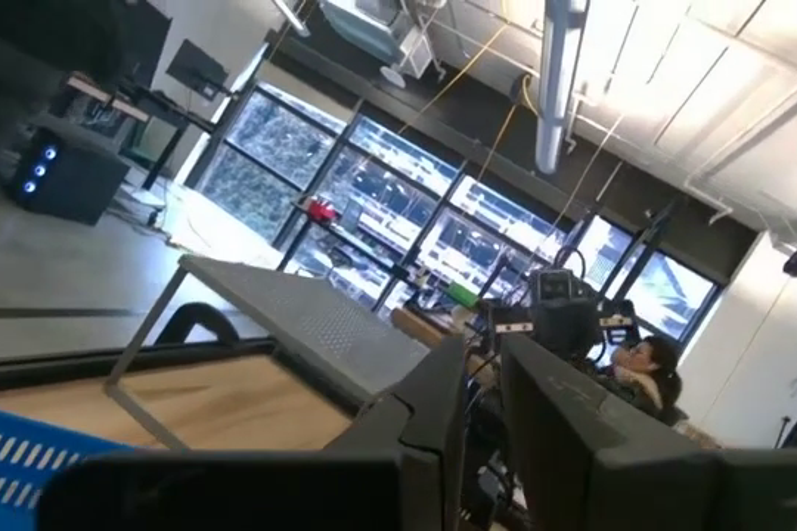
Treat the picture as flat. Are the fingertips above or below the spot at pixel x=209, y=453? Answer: Above.
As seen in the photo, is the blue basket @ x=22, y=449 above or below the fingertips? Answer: Below.
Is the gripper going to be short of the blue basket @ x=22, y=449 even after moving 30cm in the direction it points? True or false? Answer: False.
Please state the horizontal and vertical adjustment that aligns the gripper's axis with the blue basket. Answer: Left: 27.1cm, down: 14.9cm.
